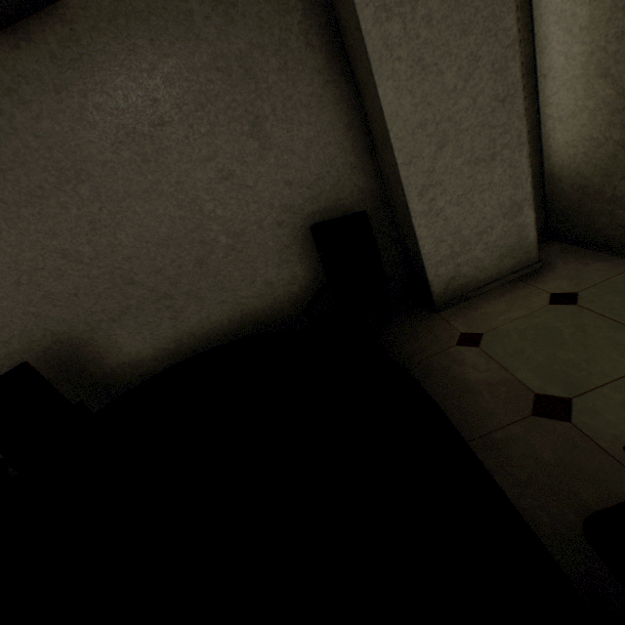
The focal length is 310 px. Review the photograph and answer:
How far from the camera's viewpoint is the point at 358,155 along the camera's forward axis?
2564 millimetres

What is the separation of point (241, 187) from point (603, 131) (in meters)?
2.66

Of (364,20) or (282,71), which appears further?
(282,71)

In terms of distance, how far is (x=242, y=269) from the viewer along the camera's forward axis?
2.81 m

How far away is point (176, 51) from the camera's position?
84.0 inches

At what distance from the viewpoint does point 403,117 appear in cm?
214

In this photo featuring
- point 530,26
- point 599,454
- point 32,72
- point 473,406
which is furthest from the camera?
point 530,26

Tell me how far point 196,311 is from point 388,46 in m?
2.46

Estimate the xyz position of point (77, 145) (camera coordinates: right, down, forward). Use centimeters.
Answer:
(-171, -122, 227)

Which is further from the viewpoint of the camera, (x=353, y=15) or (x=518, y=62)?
(x=518, y=62)

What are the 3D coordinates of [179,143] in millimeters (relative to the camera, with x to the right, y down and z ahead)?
(-1004, -1276, 2354)

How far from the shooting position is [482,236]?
2578mm

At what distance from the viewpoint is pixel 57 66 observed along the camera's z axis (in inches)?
82.0

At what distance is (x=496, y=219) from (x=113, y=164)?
9.89ft

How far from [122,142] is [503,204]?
116 inches

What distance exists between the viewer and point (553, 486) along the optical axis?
1.39 metres

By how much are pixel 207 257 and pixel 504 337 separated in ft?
7.98

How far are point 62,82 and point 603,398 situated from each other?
150 inches

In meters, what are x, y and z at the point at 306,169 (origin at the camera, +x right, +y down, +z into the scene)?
(-0.05, -1.17, 2.55)

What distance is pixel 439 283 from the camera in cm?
270

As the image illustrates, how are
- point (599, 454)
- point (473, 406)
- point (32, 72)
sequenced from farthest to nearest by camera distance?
1. point (32, 72)
2. point (473, 406)
3. point (599, 454)

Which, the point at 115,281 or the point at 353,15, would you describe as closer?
the point at 353,15

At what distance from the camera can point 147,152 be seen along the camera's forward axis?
2.35m
